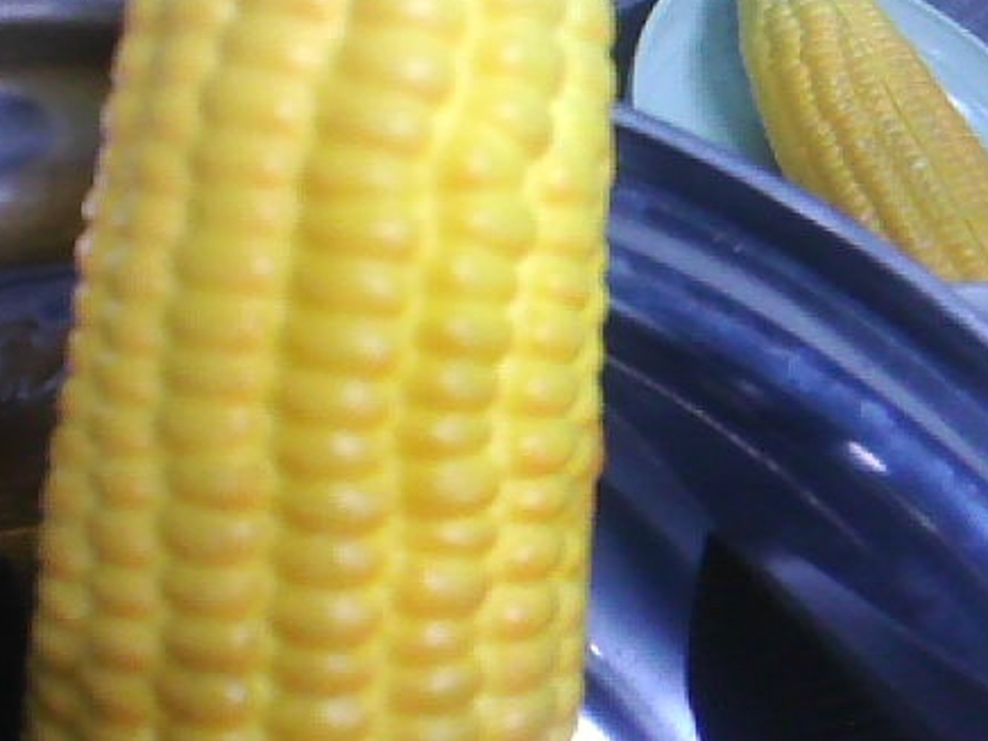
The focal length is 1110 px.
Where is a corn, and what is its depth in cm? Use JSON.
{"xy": [320, 501], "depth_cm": 8.2}
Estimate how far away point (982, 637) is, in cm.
13.2
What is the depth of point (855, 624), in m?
0.09
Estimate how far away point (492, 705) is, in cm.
8.7
